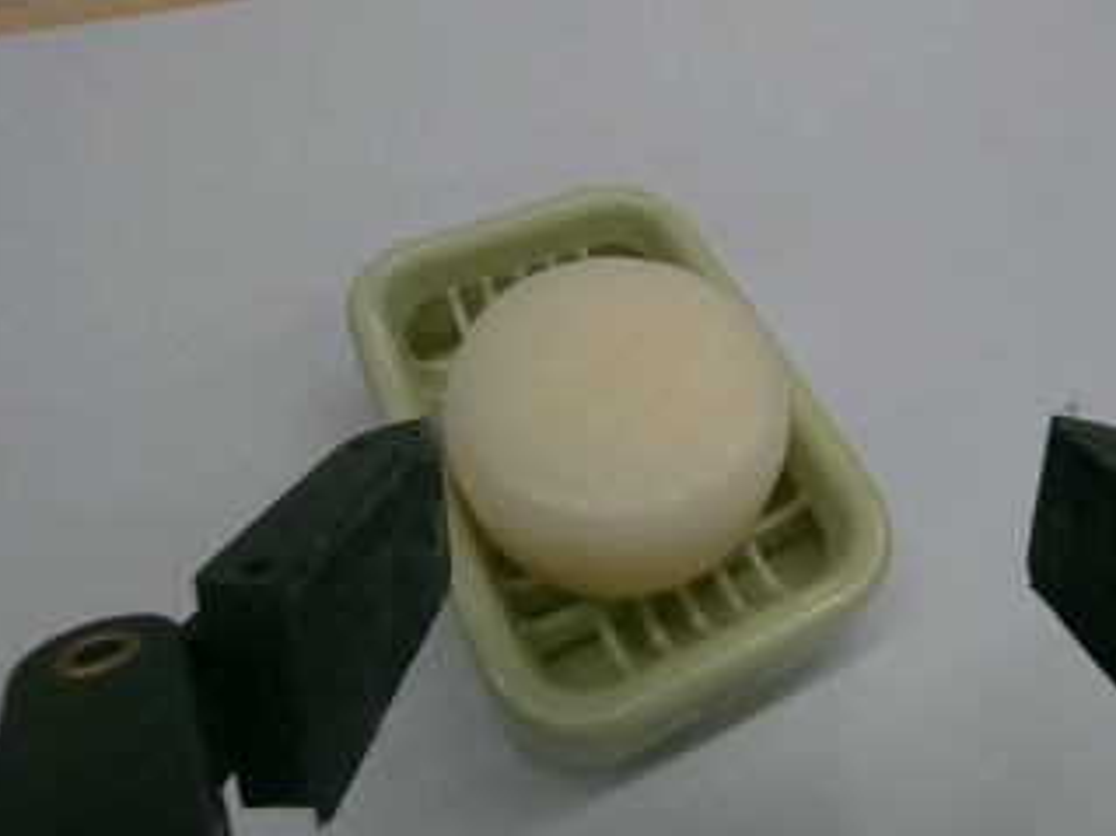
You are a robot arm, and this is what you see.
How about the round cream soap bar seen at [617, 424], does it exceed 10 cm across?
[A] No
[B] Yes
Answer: A
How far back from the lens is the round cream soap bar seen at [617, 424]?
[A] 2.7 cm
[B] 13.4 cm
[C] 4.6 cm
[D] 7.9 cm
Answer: B
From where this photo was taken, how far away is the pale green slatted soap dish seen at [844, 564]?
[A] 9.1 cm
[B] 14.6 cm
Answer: B
